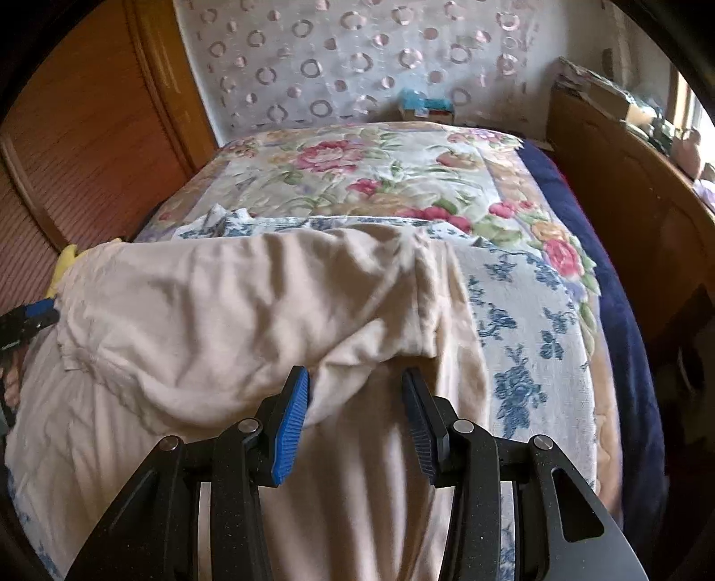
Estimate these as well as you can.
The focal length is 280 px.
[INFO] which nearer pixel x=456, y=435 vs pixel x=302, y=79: pixel x=456, y=435
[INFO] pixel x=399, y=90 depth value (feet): 4.5
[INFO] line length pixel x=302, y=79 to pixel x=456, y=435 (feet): 6.6
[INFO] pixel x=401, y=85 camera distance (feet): 4.3
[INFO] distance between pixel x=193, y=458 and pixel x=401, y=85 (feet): 6.4
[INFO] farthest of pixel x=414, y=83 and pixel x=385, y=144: pixel x=414, y=83
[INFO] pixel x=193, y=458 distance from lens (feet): 0.2
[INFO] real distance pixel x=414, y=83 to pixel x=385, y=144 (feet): 4.2
